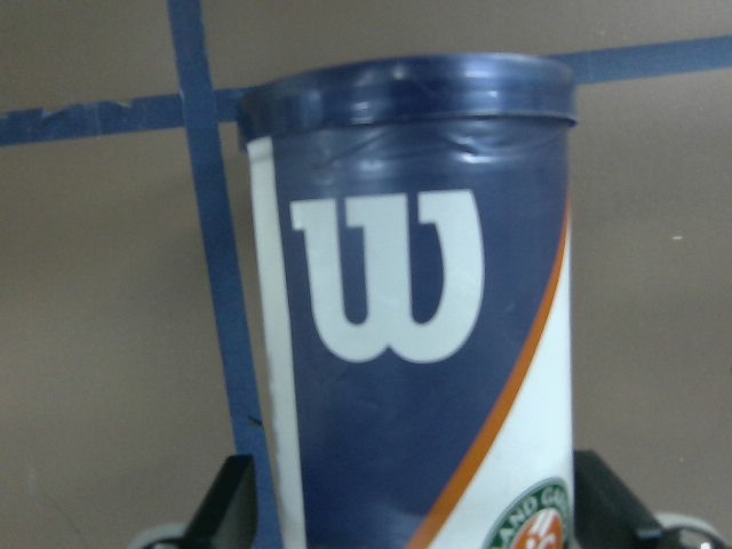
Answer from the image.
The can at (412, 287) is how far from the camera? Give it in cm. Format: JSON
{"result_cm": 9.6}
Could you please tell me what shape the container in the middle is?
A cylinder
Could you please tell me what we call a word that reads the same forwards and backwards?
A palindrome
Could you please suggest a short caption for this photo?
A Wilson-style tennis ball can stands on a surface marked with blue tape.
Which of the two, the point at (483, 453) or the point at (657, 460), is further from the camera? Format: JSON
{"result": "point at (657, 460)"}
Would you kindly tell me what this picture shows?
It shows a navy, white and orange can with a large white W on it, seen from above on a brownish-grey surface with crossing strips of blue tape, with dark gripper parts at the bottom edge.
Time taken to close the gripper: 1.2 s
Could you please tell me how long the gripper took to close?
The gripper took 1.2 s to close.
